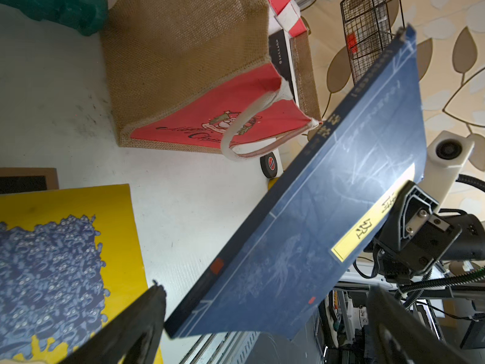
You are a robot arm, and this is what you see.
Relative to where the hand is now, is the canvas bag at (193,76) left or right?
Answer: left
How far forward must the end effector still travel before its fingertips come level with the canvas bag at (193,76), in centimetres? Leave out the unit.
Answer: 20.4
